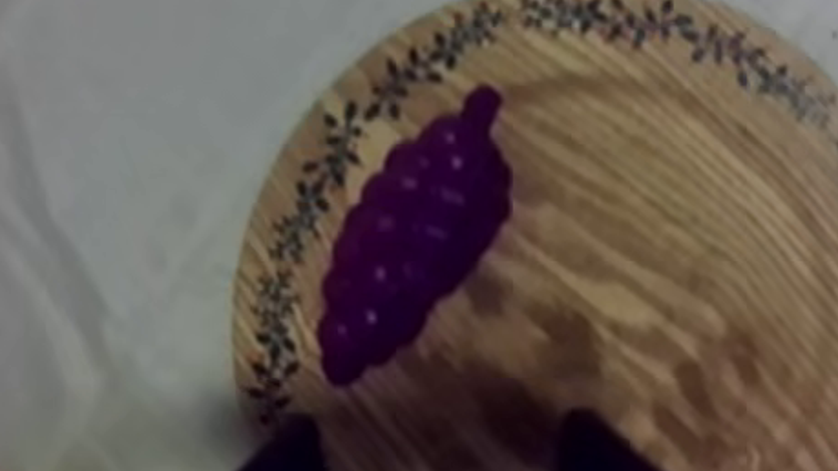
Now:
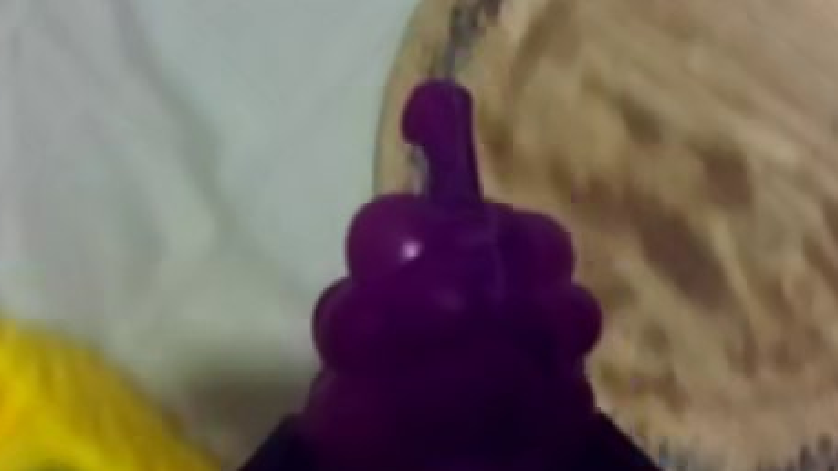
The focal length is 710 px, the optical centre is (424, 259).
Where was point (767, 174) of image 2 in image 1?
[615, 341]
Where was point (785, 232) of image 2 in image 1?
[634, 399]
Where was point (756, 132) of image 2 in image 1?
[603, 297]
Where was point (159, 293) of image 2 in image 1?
[61, 438]
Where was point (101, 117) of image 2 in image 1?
[6, 270]
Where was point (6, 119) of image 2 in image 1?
out of view
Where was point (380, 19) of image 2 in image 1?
[237, 187]
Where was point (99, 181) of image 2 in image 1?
[7, 331]
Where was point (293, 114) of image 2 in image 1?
[163, 279]
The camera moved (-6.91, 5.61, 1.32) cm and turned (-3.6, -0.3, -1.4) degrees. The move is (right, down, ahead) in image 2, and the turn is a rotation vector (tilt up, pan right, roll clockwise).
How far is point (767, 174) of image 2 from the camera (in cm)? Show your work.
Match in image 1: (615, 341)
Lens distortion: too large to triangulate
Depth: about 28.6 cm
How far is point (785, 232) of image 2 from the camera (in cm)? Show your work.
Match in image 1: (634, 399)
Lens distortion: too large to triangulate
Depth: about 28.7 cm
